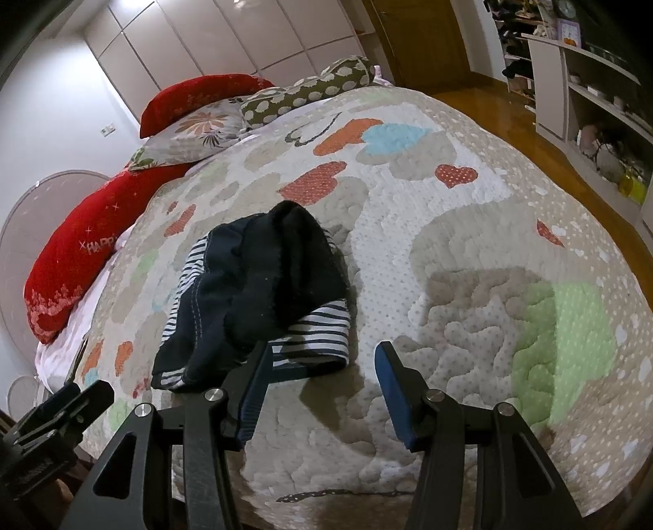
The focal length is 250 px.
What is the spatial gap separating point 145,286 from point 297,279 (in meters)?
0.339

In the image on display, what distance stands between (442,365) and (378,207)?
15.2cm

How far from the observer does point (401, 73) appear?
1.868 metres

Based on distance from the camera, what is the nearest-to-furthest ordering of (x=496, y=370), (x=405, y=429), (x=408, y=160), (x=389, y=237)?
(x=405, y=429)
(x=496, y=370)
(x=389, y=237)
(x=408, y=160)

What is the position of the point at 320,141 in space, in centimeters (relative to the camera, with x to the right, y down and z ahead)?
(-0.3, -23.0, 36.8)

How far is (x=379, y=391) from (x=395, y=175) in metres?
0.211

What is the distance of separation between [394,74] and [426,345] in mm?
2893

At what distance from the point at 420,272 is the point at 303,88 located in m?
0.683

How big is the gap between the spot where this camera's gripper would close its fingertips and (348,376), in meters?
0.028

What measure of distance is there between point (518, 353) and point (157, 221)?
69.5 cm

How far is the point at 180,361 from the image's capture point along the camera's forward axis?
0.156m

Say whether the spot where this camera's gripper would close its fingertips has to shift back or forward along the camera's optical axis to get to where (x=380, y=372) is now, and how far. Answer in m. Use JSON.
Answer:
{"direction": "back", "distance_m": 0.022}

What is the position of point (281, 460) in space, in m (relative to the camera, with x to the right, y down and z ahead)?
(-0.026, 0.113, 0.126)

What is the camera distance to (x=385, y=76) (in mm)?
1918

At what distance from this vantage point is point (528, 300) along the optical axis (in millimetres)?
119

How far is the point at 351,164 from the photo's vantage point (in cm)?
28.4

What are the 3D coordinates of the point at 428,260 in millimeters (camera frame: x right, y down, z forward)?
(76, -14, 169)

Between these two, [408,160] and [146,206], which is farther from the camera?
[146,206]

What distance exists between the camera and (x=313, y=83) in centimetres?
55.1

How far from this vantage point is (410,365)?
5.26 inches

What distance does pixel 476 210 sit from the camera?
0.580ft

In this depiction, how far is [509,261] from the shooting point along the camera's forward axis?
0.461ft

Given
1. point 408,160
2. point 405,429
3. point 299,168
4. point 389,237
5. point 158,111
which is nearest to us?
point 405,429

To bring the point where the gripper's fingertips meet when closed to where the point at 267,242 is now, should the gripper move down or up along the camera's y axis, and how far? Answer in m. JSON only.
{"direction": "up", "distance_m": 0.061}

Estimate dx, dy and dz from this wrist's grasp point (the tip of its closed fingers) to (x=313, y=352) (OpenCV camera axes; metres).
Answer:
(-0.006, 0.004, 0.006)

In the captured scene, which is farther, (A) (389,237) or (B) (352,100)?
(B) (352,100)

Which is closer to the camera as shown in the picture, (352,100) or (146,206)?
(352,100)
